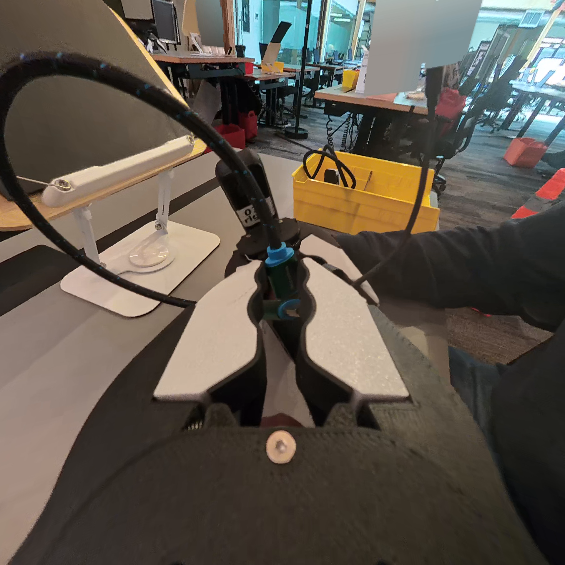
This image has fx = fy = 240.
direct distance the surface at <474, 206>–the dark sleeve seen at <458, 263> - 2.716 metres.
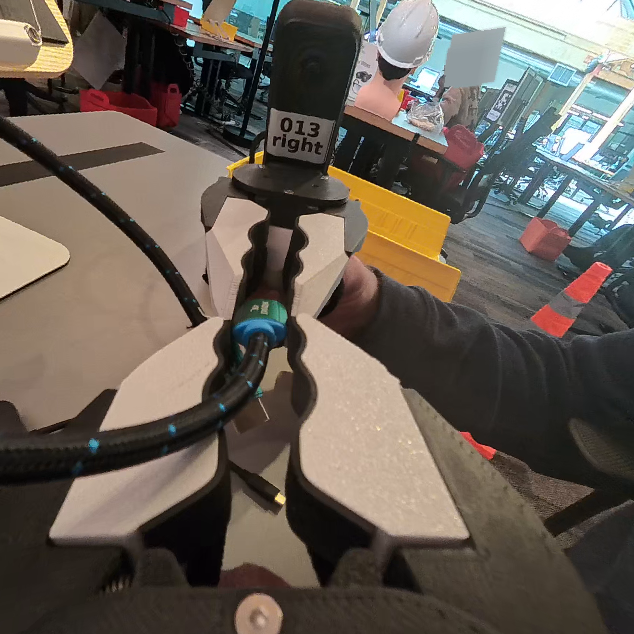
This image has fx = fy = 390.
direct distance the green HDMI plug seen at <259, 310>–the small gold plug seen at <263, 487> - 0.164 metres.
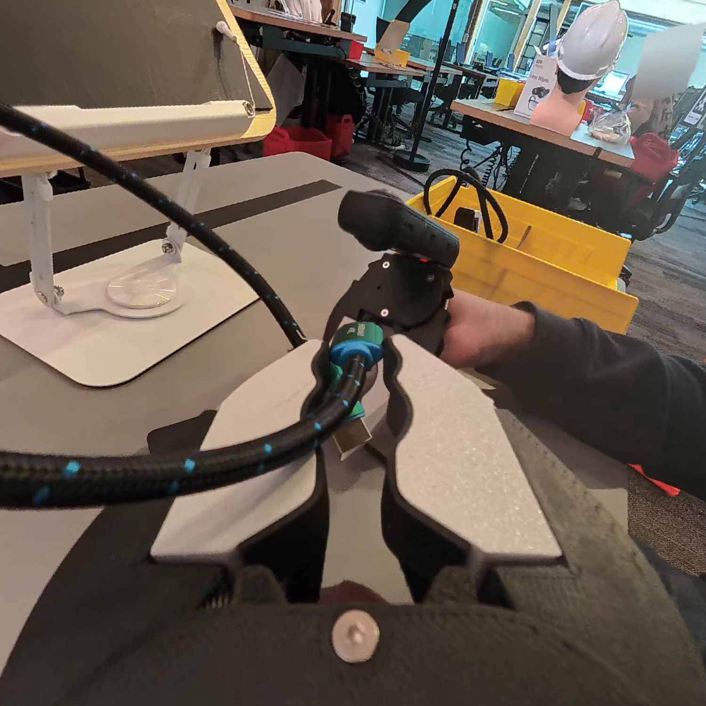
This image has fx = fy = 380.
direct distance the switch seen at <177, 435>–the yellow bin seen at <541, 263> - 0.401 metres.
